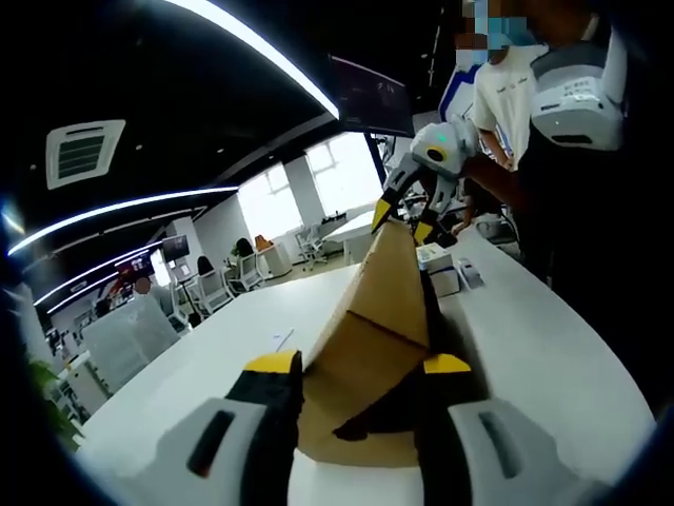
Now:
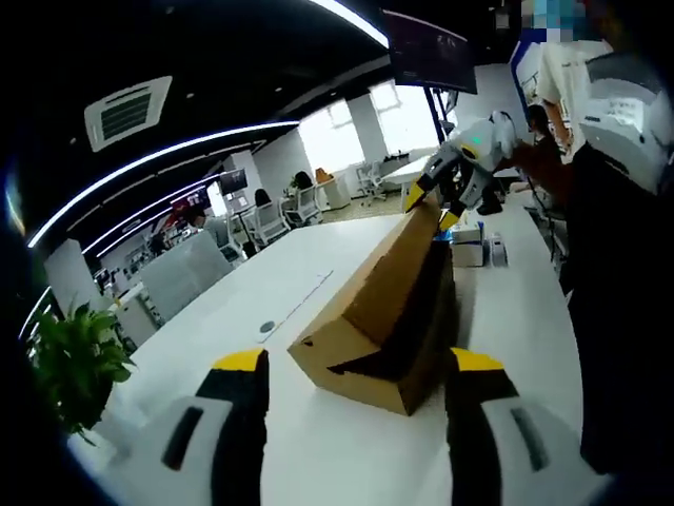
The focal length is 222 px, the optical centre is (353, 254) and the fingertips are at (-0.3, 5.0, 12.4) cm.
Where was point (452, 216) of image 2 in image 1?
[424, 226]
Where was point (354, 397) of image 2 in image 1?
[362, 464]
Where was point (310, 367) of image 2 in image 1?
[307, 441]
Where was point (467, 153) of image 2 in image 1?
[433, 154]
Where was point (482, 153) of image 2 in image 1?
[450, 151]
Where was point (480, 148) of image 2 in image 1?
[447, 145]
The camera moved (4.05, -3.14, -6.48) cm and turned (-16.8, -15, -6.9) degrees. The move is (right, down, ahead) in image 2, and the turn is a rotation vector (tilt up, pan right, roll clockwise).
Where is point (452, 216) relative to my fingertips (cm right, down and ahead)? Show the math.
In image 1: (424, 226)
Lens distortion: small
Corrected for the turn = (424, 226) rotated by (16.8, 15, 6.9) degrees = (514, 161)
Parallax in x = 514 − 452 = 62 px
Pixels from centre = 514 − 353 = 161 px
Depth = (focal length × move right − pixels from centre × move ahead) ÷ parallax = (222 × 4.05 − 161 × (-6.48)) ÷ 62 = (899.1 − (-1043.28)) ÷ 62 = 1942.38 ÷ 62 = 31.3 cm
Right of the camera ≈ 15.2 cm
Down from the camera ≈ -5.8 cm
From the fingertips = (right, down, depth) − fingertips = (15.2, -5.8, 31.3) − (-0.3, 5.0, 12.4) = (15.5, -10.8, 18.9) cm
Between the fingers? no
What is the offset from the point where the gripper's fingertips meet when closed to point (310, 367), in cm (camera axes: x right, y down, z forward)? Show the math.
In image 1: (307, 441)
Lens distortion: too large to triangulate
Estimated depth ≈ 25.0 cm
Right of the camera ≈ -5.4 cm
Down from the camera ≈ 14.2 cm
From the fingertips = (right, down, depth) − fingertips = (-5.4, 14.2, 25.0) − (-0.3, 5.0, 12.4) = (-5.1, 9.2, 12.6) cm
Between the fingers? no
